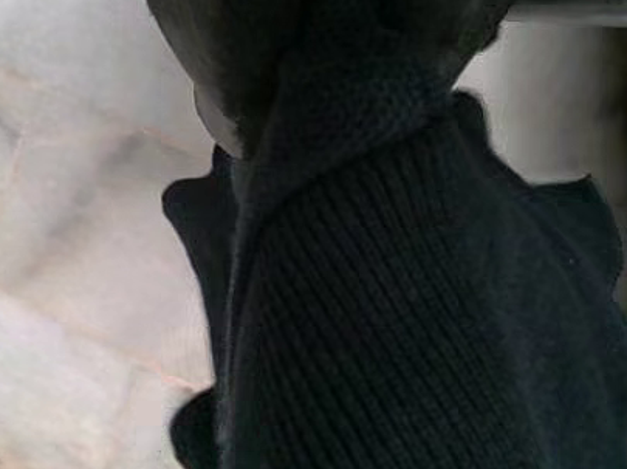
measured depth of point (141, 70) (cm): 67.7
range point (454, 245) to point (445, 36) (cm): 2.1
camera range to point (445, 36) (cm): 6.3
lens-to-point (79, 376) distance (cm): 75.0
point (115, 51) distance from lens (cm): 66.7
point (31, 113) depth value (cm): 65.9
